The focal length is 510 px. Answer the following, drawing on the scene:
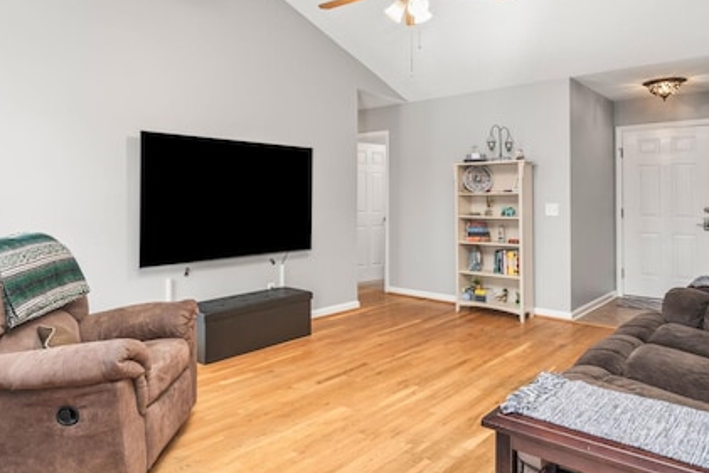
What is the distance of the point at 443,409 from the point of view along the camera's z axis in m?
2.89

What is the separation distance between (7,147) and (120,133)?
0.69 metres

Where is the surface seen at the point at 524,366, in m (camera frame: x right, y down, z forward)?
(1.19, 0.89, 3.63)

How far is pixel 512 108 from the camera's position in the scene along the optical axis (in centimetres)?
521

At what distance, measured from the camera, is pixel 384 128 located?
6234 millimetres

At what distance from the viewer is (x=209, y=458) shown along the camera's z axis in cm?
236

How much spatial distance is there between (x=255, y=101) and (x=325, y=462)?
304 cm

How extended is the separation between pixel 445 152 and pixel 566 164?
4.32 ft

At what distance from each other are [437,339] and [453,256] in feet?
5.09

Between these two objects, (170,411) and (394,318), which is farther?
(394,318)

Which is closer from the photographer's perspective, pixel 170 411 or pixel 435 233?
pixel 170 411

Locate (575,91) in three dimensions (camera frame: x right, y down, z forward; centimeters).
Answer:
(219, -144, 498)

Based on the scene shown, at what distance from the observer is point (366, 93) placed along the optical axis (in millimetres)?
5543

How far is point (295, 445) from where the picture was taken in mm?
2497

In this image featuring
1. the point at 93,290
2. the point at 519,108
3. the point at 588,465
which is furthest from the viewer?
the point at 519,108

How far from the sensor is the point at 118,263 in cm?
355

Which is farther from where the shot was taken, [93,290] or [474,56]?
[474,56]

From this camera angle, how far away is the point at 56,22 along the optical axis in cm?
316

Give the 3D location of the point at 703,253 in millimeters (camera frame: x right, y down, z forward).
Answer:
(3763, 166, 5571)

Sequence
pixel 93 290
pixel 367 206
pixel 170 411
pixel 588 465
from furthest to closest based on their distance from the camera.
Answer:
pixel 367 206, pixel 93 290, pixel 170 411, pixel 588 465

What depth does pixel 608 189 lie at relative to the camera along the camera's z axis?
19.4ft

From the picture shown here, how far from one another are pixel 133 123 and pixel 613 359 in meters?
3.29

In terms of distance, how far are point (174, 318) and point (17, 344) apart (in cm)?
67
